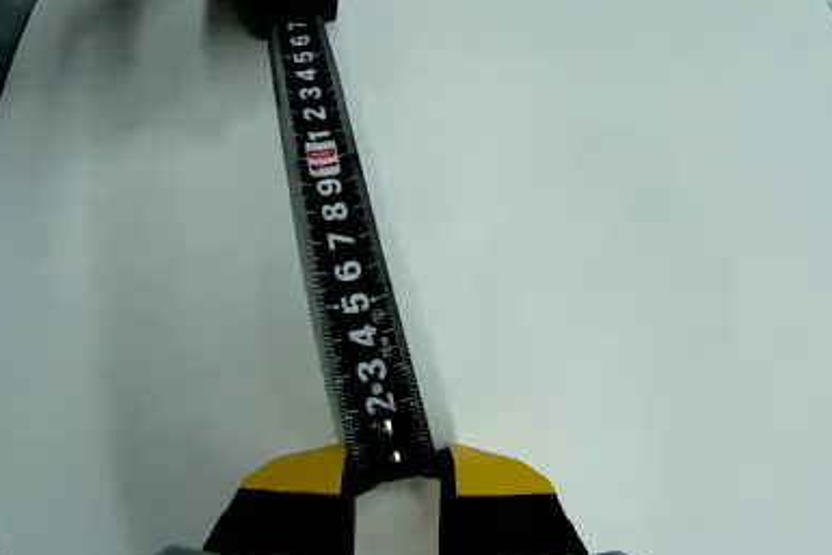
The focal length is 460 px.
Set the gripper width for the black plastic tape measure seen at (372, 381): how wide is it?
2.2 centimeters
